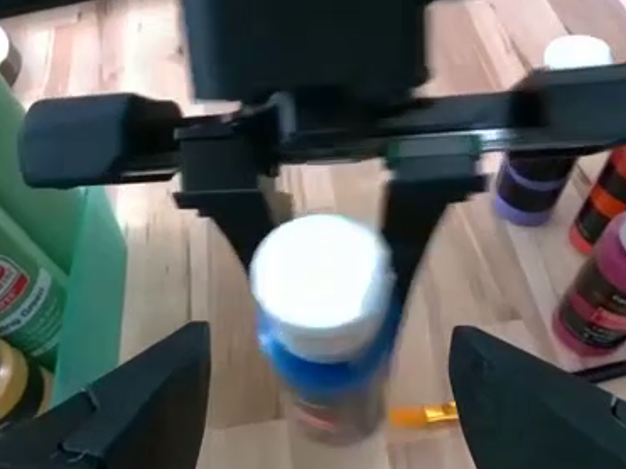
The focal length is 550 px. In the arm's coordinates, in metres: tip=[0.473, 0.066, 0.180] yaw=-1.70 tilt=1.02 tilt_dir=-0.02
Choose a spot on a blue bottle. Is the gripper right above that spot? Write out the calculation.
Blue bottle: pixel (321, 336)
Going straight down, the gripper lands at: (334, 359)
Gap right in the image ≈ -0.001 m
Gap up in the image ≈ 0.003 m
Image right, in the arm's axes = (cos(yaw), sin(yaw)) = (cos(-1.70), sin(-1.70)) = (-0.129, -0.992)
Image up, in the arm's axes = (-sin(yaw), cos(yaw)) = (0.992, -0.129)
Move = gap right × image right + gap up × image up = -0.001 × (-0.129, -0.992) + 0.003 × (0.992, -0.129) = (0.003, 0.001) m
New position = tip + move = (0.473, 0.066) + (0.003, 0.001) = (0.476, 0.067) m
Length of the move = √(0.003² + 0.001²) = 0.003 m
Lined up (within 0.02 m)? 0.003 < 0.02, so yes
